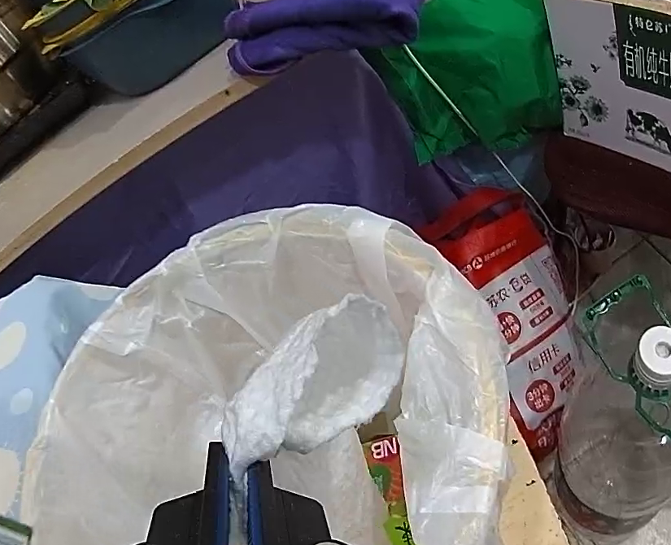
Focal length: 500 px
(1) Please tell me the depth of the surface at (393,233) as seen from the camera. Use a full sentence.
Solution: The surface at (393,233) has a depth from the camera of 22.9 cm.
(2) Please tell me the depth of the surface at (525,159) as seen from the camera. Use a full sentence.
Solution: The surface at (525,159) has a depth from the camera of 69.1 cm.
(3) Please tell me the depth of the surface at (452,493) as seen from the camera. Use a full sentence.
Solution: The surface at (452,493) has a depth from the camera of 14.7 cm.
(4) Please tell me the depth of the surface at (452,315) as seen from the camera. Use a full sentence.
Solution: The surface at (452,315) has a depth from the camera of 18.6 cm.
